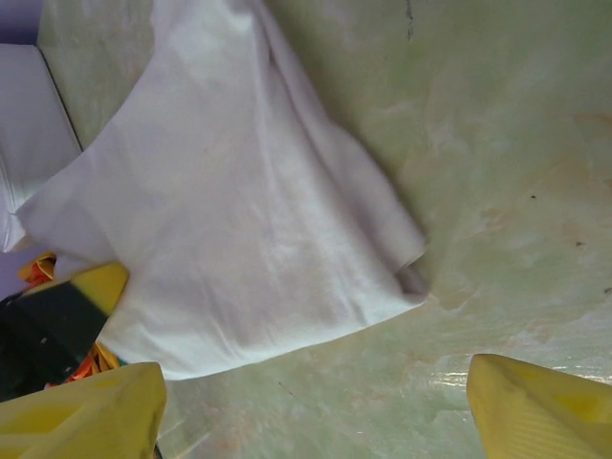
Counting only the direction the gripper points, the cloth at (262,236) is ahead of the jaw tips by 15.6 centimeters.
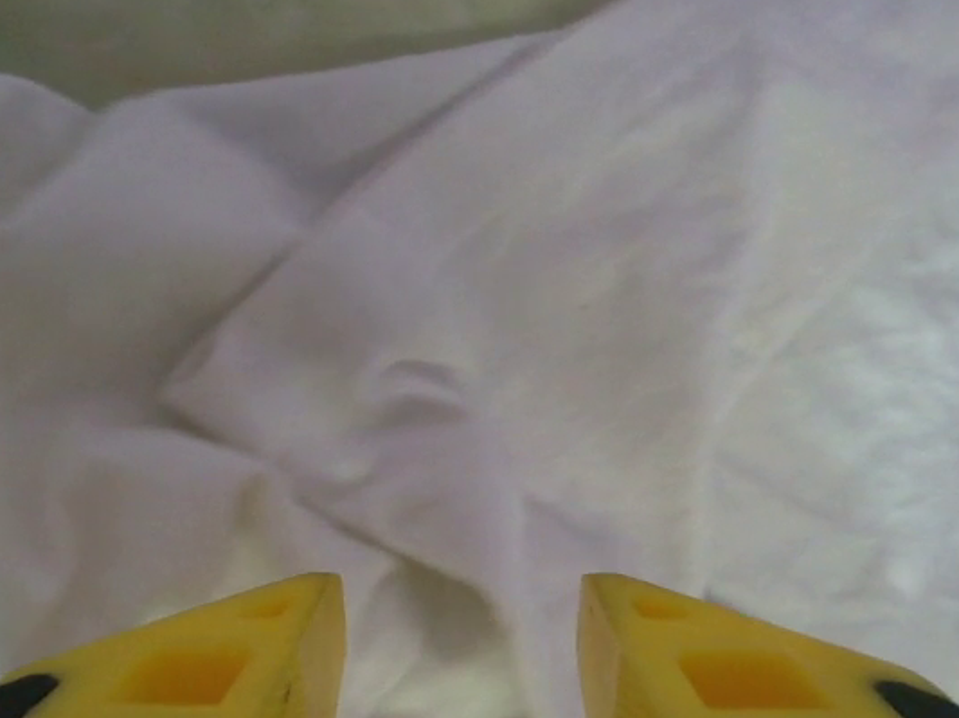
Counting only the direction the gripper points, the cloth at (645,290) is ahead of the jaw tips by 8.4 centimeters.
